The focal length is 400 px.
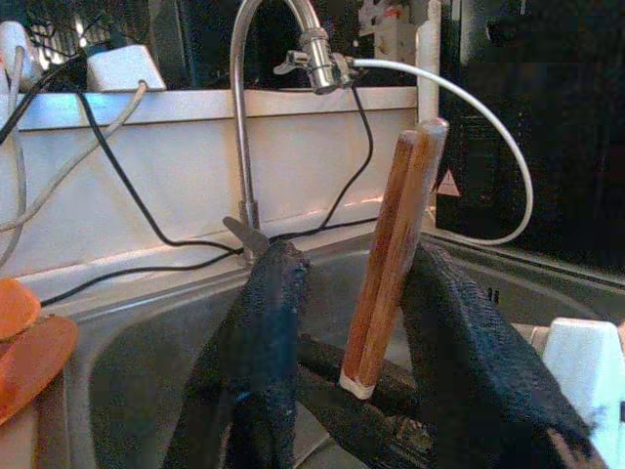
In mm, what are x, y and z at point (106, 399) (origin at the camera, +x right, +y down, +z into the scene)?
(-193, 150, 358)

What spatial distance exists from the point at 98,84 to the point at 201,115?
12.6 centimetres

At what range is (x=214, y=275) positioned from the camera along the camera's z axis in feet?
1.739

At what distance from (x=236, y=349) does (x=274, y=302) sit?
11 millimetres

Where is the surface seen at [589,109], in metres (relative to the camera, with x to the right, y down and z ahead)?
(0.303, -0.139, 0.433)

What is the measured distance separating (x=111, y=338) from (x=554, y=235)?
536mm

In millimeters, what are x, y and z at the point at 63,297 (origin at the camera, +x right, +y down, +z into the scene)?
(-302, 74, 465)

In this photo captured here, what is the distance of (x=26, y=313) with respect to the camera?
1.070 feet

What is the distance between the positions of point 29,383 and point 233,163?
1.169 ft

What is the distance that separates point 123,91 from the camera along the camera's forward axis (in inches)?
17.02

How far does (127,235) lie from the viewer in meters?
0.507

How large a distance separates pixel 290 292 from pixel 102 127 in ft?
1.512

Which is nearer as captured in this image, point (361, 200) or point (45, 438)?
point (45, 438)

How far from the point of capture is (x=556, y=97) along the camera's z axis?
45.7 cm

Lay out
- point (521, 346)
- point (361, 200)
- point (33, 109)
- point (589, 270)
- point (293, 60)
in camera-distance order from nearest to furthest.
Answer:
point (521, 346), point (293, 60), point (33, 109), point (589, 270), point (361, 200)

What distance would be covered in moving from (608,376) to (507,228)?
19.58 inches

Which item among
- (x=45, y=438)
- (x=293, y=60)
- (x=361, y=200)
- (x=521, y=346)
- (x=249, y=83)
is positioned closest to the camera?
(x=521, y=346)

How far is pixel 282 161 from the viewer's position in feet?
2.019

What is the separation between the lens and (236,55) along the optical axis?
0.467m

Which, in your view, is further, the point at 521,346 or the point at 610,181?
the point at 610,181

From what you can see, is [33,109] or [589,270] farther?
[589,270]

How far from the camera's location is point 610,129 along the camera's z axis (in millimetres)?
422

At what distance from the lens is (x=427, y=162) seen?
0.086 m
